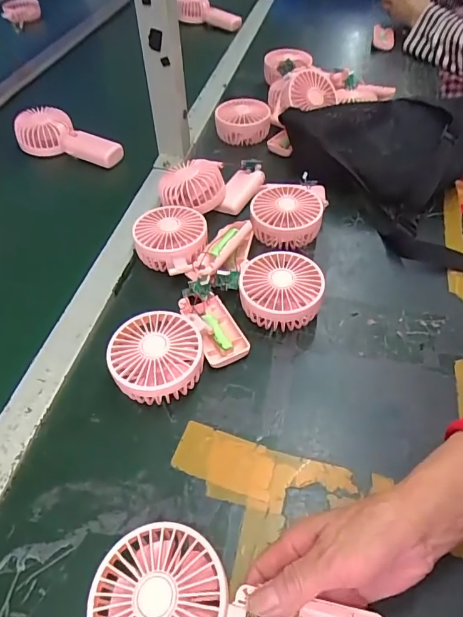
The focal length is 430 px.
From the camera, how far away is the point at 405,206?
55.7 cm

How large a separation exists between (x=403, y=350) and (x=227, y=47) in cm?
96.1

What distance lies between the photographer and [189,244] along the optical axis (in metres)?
0.485

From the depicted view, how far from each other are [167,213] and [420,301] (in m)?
0.312

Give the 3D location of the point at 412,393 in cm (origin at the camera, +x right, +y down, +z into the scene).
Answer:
(17.2, 8.1, 40.7)

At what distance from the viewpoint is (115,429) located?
0.391m

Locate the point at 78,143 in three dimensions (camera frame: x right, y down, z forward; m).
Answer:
(-0.232, -0.250, 0.651)

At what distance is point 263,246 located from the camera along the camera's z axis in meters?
0.538

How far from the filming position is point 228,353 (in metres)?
0.430

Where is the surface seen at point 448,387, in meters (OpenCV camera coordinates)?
(0.206, 0.074, 0.405)

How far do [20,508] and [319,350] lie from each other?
30.3cm

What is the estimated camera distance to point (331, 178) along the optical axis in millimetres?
586

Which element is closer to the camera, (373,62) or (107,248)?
(107,248)

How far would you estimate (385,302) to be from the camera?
0.476m

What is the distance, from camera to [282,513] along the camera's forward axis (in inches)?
13.62

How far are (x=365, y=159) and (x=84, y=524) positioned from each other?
546mm

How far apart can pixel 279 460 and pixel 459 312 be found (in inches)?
10.04

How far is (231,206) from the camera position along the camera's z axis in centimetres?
57.7

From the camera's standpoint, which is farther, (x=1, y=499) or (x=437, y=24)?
(x=437, y=24)

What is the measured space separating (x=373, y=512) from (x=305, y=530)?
48 millimetres

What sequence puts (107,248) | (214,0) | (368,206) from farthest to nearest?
(214,0)
(368,206)
(107,248)

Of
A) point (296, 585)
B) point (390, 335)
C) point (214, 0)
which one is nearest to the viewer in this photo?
point (296, 585)

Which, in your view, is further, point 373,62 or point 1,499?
point 373,62
